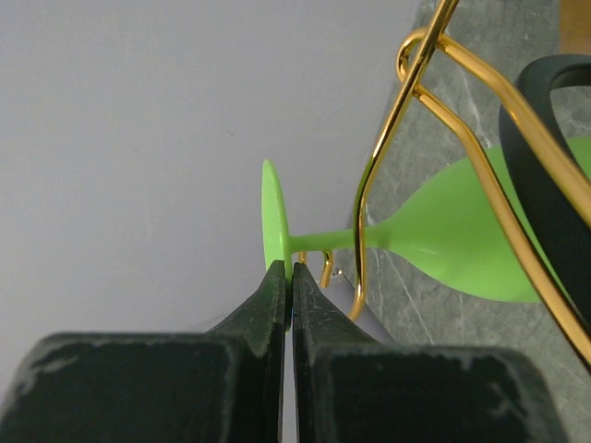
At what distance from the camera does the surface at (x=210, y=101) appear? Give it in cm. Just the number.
35.7

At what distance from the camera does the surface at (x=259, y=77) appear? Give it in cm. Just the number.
36.5

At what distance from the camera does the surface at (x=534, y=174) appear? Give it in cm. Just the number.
7.4

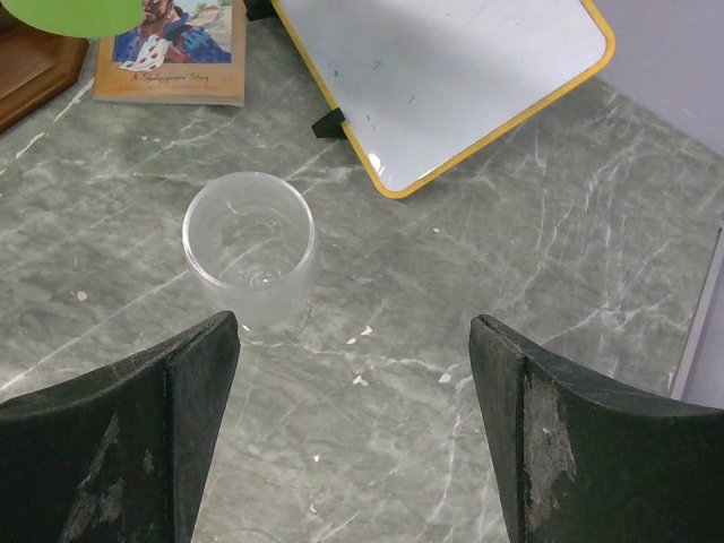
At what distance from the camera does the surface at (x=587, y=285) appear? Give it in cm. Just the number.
42.6

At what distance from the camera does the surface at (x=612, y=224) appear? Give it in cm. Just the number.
45.0

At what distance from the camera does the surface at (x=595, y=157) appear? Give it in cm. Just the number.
46.9

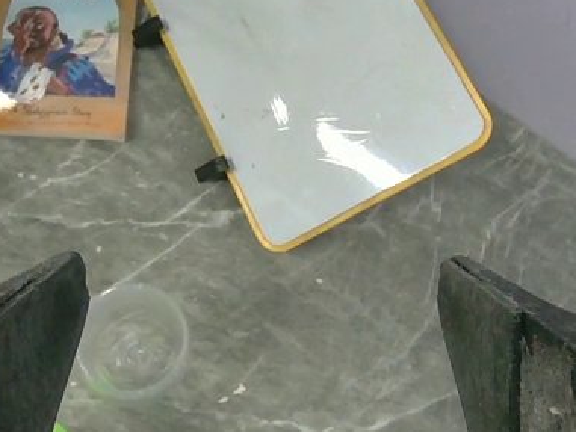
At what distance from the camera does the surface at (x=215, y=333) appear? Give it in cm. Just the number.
49.9

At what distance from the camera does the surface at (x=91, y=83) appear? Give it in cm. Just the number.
52.8

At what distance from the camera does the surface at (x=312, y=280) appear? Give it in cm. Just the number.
53.0

